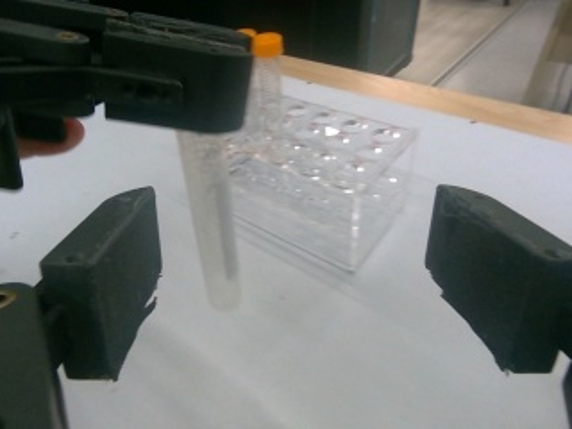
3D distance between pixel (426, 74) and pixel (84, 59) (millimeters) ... 2278
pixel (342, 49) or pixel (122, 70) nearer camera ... pixel (122, 70)
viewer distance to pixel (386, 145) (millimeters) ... 255
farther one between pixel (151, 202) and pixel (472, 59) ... pixel (472, 59)
